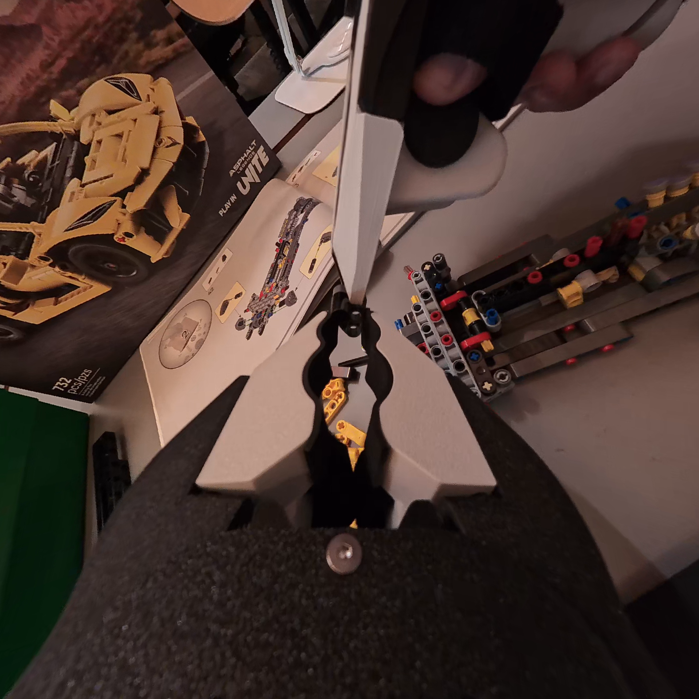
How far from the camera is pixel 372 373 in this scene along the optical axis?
4.43 inches

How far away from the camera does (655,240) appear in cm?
12.7

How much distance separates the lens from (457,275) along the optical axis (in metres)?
0.199

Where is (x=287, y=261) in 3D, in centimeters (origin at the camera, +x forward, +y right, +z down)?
(26.5, -5.6, -7.9)

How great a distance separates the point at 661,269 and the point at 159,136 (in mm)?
398

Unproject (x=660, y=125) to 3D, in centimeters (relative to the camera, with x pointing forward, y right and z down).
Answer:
(17.3, 18.4, -13.2)

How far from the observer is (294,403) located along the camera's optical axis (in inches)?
3.35

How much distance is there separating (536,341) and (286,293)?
7.26 inches

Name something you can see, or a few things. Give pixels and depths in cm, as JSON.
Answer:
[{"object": "table", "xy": [586, 435], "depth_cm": 13.7}]

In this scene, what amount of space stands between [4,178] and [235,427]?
33.7 cm

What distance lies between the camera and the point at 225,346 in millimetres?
282

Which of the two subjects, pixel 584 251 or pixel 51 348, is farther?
pixel 51 348

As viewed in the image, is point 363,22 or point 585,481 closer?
point 363,22

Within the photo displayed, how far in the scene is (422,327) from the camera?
0.578 ft

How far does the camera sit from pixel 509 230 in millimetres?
194

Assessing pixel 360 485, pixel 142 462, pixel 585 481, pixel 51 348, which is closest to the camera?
pixel 585 481

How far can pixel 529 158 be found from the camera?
206mm

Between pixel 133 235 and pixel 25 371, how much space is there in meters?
0.180
